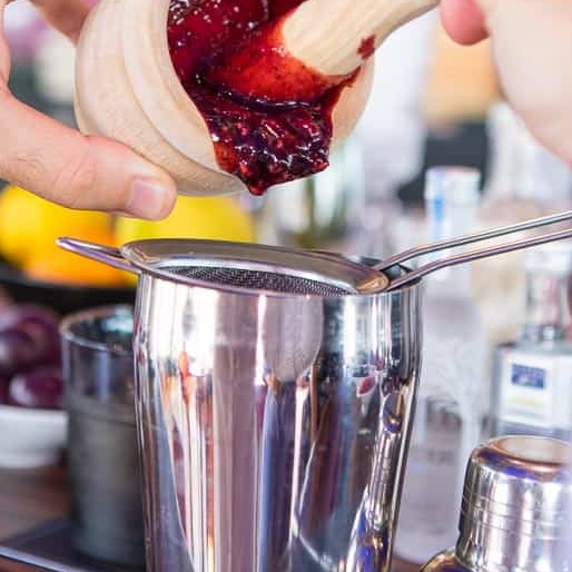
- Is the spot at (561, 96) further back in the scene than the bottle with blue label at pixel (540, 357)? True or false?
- False.
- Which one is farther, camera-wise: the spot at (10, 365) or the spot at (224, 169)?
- The spot at (10, 365).
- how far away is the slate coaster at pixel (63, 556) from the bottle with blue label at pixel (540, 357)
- Approximately 232 millimeters.
